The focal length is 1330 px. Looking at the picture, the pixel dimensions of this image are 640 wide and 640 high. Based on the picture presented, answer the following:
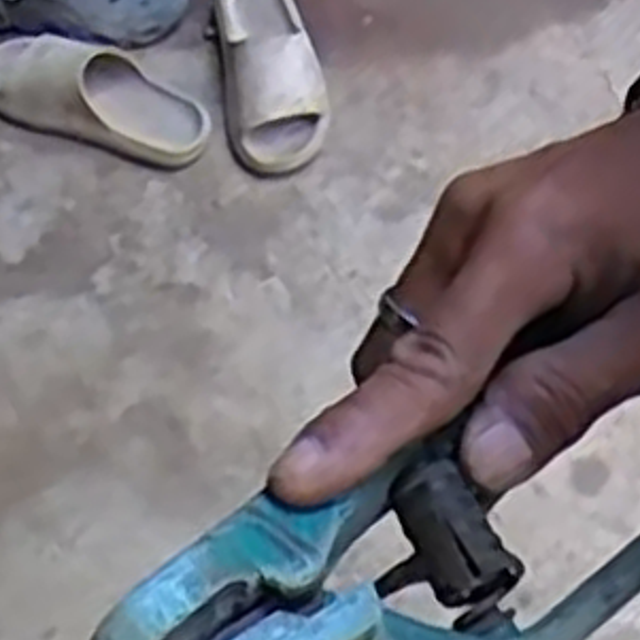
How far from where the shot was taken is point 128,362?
4.805 ft

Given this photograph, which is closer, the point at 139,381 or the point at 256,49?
the point at 139,381

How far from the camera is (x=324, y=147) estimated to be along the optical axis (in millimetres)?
1636

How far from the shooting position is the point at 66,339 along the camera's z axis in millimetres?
1463

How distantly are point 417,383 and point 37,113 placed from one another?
4.515 ft

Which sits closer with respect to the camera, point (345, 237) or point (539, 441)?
point (539, 441)

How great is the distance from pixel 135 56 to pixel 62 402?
483 millimetres

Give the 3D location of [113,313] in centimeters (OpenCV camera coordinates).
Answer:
(-23.2, -0.8, 149.5)

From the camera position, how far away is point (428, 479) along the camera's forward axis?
31.7 centimetres

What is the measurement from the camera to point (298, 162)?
1.625m

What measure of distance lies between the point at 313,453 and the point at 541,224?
0.270ft

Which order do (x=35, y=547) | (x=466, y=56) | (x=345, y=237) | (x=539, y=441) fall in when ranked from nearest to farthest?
1. (x=539, y=441)
2. (x=35, y=547)
3. (x=345, y=237)
4. (x=466, y=56)

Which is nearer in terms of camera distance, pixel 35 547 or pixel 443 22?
pixel 35 547

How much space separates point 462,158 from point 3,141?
56.7 cm

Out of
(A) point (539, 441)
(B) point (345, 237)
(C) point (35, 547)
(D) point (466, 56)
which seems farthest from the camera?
(D) point (466, 56)

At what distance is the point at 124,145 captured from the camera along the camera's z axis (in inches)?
63.22

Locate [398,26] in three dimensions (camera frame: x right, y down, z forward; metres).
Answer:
(0.106, -0.395, 1.771)

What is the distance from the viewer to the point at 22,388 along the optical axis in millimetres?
1441

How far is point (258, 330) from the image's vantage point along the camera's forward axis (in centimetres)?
150.6

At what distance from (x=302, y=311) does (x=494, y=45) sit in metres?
0.499

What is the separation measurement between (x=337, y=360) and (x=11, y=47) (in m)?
0.598

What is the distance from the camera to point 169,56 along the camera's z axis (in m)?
1.692

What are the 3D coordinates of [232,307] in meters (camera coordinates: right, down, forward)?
(-0.100, -0.015, 1.521)
